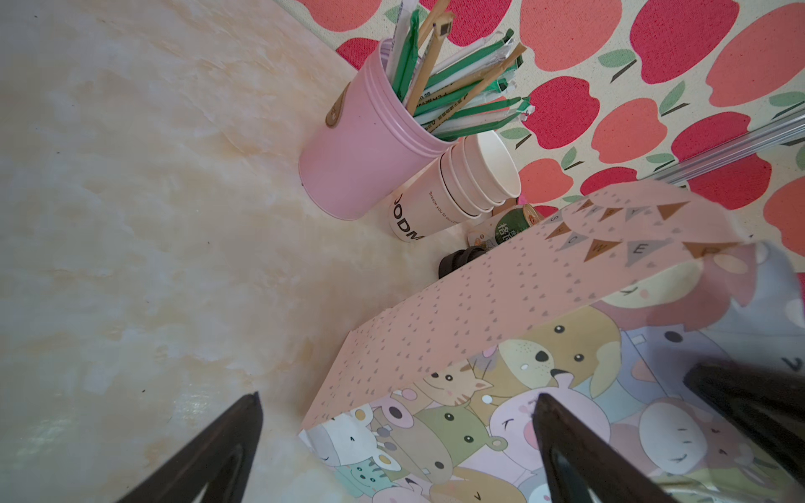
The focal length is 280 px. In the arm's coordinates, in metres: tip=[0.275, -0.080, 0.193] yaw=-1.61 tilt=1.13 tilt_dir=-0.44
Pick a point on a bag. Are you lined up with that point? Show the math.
Bag: pixel (630, 290)
Spot straight below the gripper: (240, 414)
Gap right in the image: about 0.074 m
Gap up in the image: about 0.038 m
Image right, in the arm's axes = (cos(yaw), sin(yaw)) = (cos(-1.61), sin(-1.61)) = (-0.039, -0.999)
Image up, in the arm's axes = (-sin(yaw), cos(yaw)) = (0.999, -0.039)
Move = gap right * image right + gap up * image up = 0.074 * (-0.039, -0.999) + 0.038 * (0.999, -0.039) = (0.035, -0.075) m
Goal = tip + move = (0.275, -0.080) + (0.035, -0.075) = (0.310, -0.155) m
Distance to move = sqrt(0.035^2 + (-0.075)^2) = 0.083 m
Lined up (within 0.02 m)? 0.083 >= 0.02, so no
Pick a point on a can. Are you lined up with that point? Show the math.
Can: pixel (507, 224)
Spot straight below the gripper: (240, 414)
Gap right in the image: about 0.328 m
Gap up in the image: about 0.258 m
Image right, in the arm's axes = (cos(yaw), sin(yaw)) = (cos(-1.61), sin(-1.61)) = (-0.039, -0.999)
Image up, in the arm's axes = (-sin(yaw), cos(yaw)) = (0.999, -0.039)
Move = gap right * image right + gap up * image up = 0.328 * (-0.039, -0.999) + 0.258 * (0.999, -0.039) = (0.245, -0.338) m
Goal = tip + move = (0.275, -0.080) + (0.245, -0.338) = (0.520, -0.418) m
Distance to move = sqrt(0.245^2 + (-0.338)^2) = 0.417 m
Lined up (within 0.02 m)? 0.417 >= 0.02, so no
